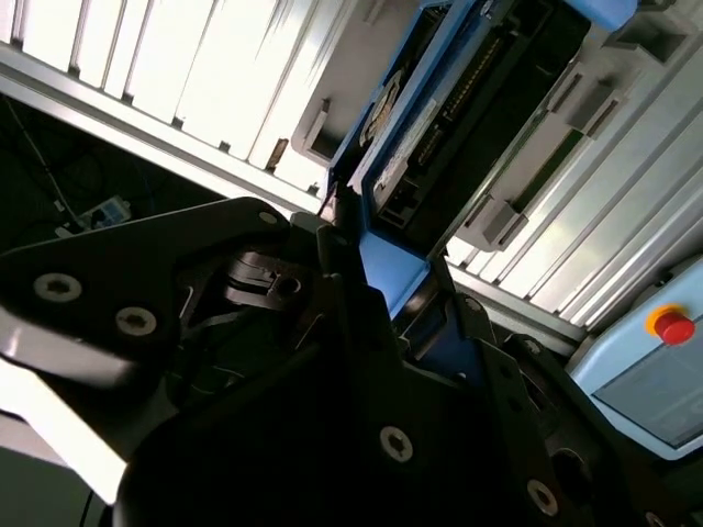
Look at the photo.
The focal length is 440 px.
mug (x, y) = No mug in view
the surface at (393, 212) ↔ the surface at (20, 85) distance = 34.3 cm
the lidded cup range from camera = Can't see any lidded cup
